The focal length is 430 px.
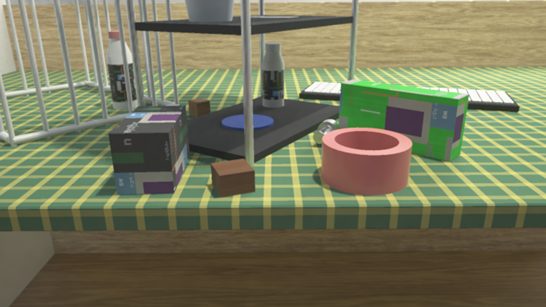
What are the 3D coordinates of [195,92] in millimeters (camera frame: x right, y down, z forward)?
(-186, -147, 1021)

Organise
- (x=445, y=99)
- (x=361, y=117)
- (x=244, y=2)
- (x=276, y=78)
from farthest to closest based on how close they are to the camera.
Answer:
(x=276, y=78) > (x=361, y=117) > (x=445, y=99) > (x=244, y=2)

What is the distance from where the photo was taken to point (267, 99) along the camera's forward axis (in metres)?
0.818

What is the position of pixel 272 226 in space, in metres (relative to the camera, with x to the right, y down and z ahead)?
(0.000, 0.079, 0.462)

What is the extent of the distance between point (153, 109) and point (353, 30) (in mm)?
402

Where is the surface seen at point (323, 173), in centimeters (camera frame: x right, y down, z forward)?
(6.1, 2.4, 51.0)

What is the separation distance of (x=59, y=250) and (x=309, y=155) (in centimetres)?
135.0

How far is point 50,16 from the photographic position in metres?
1.307

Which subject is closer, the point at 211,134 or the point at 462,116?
the point at 462,116

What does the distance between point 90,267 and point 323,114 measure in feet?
3.764

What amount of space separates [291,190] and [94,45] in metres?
0.441

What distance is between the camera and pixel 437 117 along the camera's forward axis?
0.566 metres

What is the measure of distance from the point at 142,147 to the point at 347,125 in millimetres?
330

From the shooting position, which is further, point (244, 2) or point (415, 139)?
point (415, 139)

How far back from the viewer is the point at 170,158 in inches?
18.48

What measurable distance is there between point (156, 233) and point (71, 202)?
3.752ft

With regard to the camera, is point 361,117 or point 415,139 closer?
point 415,139

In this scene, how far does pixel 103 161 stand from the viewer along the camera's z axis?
0.585 metres

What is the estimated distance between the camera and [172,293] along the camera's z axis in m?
1.370

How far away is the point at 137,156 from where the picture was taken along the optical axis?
467mm

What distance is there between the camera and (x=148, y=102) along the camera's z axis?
916mm

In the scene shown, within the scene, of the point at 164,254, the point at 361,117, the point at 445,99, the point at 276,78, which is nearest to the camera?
the point at 445,99

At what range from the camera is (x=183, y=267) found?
1501mm
